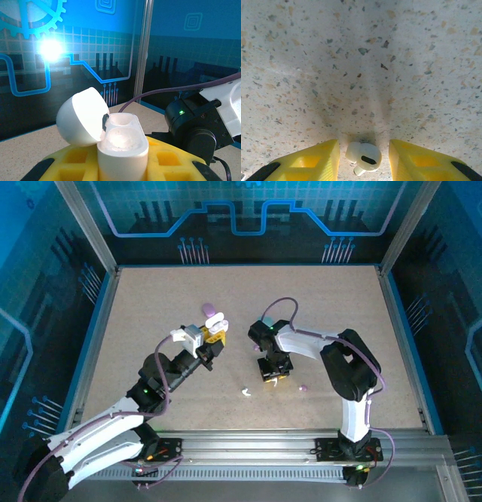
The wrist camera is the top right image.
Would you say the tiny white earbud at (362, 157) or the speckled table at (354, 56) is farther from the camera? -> The tiny white earbud is further.
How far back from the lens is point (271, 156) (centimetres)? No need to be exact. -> 10 cm.
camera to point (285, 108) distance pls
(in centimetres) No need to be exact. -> Point (285, 108) sits about 8 cm away.
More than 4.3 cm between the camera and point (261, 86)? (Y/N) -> Y
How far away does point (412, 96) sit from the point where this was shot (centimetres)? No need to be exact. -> Maybe 7 cm.
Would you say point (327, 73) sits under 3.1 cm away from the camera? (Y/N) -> N
